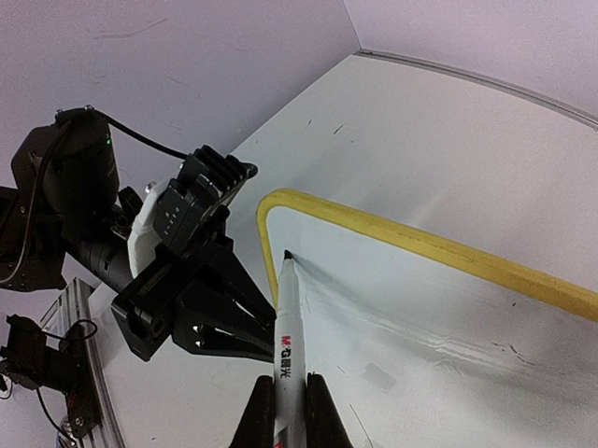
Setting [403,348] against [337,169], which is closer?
[403,348]

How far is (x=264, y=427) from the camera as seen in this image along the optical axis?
0.214ft

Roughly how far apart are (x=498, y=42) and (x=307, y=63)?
14.21 inches

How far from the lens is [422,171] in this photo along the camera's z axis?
0.357 m

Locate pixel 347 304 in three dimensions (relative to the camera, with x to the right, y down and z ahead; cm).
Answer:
(2.2, 3.2, 12.5)

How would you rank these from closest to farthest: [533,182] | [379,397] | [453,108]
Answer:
[379,397]
[533,182]
[453,108]

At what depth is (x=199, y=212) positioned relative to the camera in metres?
0.134

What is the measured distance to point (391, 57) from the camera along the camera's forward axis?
56.0cm

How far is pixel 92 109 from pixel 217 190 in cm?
13.6

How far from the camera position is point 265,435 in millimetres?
63

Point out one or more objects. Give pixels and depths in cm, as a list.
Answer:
- white marker (288,322): 10.7 cm
- board (439,317): 9.2 cm

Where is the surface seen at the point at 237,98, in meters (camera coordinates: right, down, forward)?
(-0.097, -0.227, 0.543)

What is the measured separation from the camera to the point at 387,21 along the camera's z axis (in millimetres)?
509

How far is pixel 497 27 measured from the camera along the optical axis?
34.0cm

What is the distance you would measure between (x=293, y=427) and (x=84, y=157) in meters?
0.182

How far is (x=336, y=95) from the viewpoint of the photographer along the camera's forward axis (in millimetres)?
524

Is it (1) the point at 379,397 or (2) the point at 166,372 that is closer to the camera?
(1) the point at 379,397

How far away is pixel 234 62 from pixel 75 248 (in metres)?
0.428
